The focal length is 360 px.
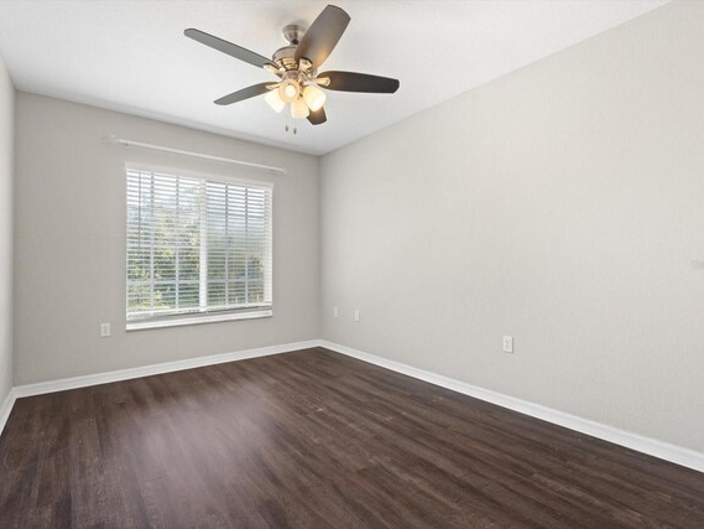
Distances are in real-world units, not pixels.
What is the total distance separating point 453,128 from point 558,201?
1136mm

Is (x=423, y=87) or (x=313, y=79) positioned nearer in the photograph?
(x=313, y=79)

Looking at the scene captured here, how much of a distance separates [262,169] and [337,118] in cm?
124

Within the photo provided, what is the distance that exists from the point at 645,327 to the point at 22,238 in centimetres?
457

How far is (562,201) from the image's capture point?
255 cm

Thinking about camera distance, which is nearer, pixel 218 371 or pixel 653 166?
pixel 653 166

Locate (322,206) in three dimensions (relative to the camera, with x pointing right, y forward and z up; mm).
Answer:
(-405, 4873, 780)

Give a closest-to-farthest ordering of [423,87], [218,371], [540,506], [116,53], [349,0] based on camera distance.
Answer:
[540,506] < [349,0] < [116,53] < [423,87] < [218,371]

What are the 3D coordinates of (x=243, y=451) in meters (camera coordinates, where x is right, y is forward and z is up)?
(-0.64, 2.12, -1.10)

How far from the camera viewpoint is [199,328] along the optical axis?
3897 mm

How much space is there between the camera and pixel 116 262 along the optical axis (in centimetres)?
341

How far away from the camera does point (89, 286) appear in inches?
128

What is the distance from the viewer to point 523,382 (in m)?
2.75

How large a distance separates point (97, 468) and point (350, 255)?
3078 mm

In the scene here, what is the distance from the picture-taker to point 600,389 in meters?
2.36

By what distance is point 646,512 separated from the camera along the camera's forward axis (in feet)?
5.44

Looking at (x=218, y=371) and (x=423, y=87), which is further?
(x=218, y=371)

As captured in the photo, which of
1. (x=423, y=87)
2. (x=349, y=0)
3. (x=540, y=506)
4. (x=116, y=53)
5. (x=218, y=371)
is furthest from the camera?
(x=218, y=371)

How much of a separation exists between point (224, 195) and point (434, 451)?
334cm

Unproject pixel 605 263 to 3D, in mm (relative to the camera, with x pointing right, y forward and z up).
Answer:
(1597, 2347, 8)

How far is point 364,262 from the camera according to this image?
4216mm

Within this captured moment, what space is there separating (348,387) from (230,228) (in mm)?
2230

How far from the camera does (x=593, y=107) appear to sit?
238 centimetres
